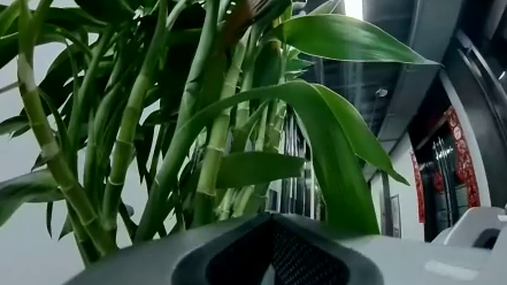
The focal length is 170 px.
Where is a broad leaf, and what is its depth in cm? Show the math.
Pixel: (244, 169)
Endpoints: (259, 151), (261, 182)
Apparent span = √((261 - 259)² + (182 - 151)²) = 31 px
True span ≈ 2.7 cm
Depth = focal length · true span / apparent span = 170 · 2.7 / 31 = 14.8 cm
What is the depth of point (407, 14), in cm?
155.9
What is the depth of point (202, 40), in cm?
13.4
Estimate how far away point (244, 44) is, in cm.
16.5
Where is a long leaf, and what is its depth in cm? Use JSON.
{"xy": [327, 36], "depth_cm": 20.8}
